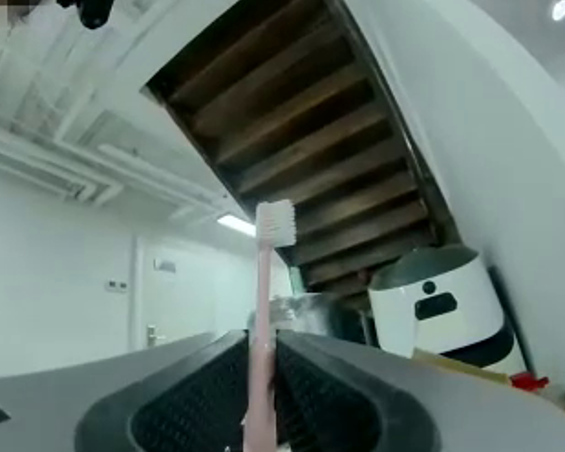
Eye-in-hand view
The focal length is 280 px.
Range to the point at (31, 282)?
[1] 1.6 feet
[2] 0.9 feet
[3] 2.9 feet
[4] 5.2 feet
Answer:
[4] 5.2 feet
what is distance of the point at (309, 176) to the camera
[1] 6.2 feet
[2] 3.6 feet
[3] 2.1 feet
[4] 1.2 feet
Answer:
[1] 6.2 feet
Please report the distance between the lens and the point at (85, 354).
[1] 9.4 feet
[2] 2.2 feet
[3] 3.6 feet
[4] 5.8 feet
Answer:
[4] 5.8 feet
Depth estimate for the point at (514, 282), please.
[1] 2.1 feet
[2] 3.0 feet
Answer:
[2] 3.0 feet
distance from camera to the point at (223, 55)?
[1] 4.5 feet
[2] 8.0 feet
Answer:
[1] 4.5 feet
